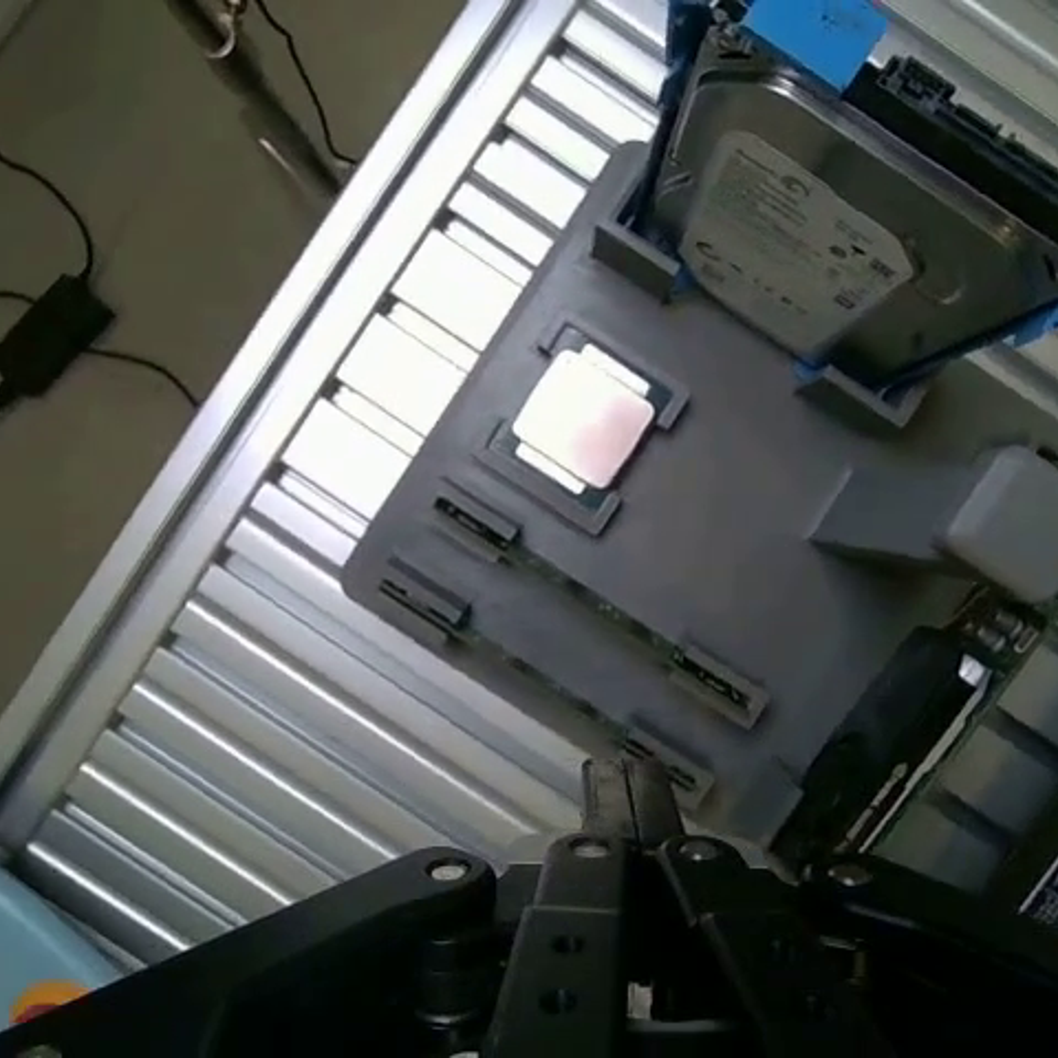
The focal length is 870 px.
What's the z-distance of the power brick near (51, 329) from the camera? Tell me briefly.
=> 1195 mm or so.
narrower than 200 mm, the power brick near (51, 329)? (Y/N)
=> Y.
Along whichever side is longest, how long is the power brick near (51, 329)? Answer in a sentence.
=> I'd guess 174 mm.
